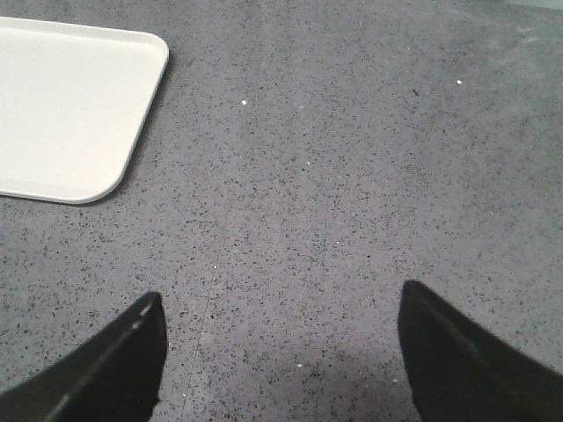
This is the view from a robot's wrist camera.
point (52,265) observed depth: 33.1 centimeters
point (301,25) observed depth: 51.2 centimeters
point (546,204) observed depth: 38.4 centimeters
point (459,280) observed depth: 34.0 centimeters
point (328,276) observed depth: 33.6 centimeters
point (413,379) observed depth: 10.6 centimeters
